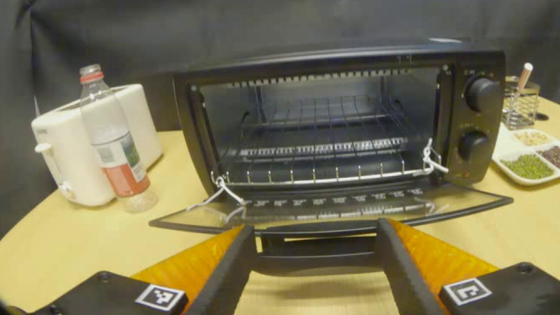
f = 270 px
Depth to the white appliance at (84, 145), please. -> approximately 332 millimetres
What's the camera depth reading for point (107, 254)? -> approximately 289 millimetres
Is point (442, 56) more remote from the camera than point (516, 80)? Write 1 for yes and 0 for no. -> 0
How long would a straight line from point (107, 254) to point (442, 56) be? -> approximately 472 millimetres
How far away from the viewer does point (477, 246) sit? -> approximately 216 millimetres
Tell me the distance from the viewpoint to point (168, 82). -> approximately 594 millimetres
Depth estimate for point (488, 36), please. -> approximately 452 millimetres
